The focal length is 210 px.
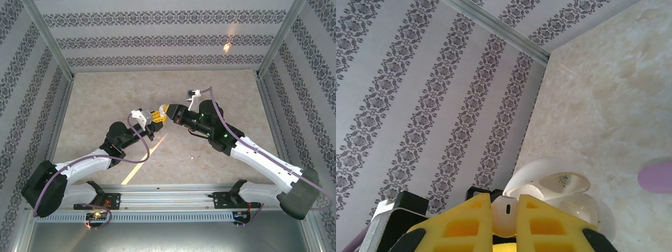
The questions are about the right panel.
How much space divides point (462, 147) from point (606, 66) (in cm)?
50.0

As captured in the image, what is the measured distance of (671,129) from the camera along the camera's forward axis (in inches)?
13.21

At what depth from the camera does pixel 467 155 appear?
2.366ft

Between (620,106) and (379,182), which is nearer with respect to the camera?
(620,106)

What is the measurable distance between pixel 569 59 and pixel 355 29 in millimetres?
651

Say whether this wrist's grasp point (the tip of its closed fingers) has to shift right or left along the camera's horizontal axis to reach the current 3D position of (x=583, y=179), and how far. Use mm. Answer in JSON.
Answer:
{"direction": "right", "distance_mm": 35}

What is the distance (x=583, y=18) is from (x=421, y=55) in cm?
52.1

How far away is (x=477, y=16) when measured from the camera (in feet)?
2.421

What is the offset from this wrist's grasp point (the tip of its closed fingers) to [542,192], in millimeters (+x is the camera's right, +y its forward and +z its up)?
(19, 12, 3)

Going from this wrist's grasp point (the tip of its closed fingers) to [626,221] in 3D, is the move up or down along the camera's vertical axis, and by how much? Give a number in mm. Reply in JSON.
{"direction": "down", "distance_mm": 121}

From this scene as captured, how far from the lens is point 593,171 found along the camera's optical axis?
437mm

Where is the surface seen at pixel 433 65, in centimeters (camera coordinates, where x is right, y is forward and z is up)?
(-23.4, 68.0, 20.6)

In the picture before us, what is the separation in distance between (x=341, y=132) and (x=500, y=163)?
49.9cm

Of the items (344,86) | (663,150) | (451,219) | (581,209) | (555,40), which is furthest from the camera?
(555,40)

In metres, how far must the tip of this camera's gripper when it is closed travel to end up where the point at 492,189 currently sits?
0.689

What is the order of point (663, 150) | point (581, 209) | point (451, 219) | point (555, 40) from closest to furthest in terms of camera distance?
point (451, 219) → point (581, 209) → point (663, 150) → point (555, 40)

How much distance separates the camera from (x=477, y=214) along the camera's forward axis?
7.3 centimetres

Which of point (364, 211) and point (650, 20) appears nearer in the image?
point (650, 20)

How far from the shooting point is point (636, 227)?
327mm

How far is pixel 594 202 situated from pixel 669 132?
0.340 meters

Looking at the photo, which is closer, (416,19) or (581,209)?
(581,209)

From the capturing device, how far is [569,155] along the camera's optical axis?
0.517 metres

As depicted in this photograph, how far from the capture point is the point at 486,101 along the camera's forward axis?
0.758 meters

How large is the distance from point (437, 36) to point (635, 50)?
58.2 centimetres

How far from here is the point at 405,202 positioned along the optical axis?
0.145 metres

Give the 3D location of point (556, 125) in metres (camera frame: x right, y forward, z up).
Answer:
(0.155, 0.607, 0.007)

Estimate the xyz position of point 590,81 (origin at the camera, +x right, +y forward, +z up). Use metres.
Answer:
(0.231, 0.552, 0.126)
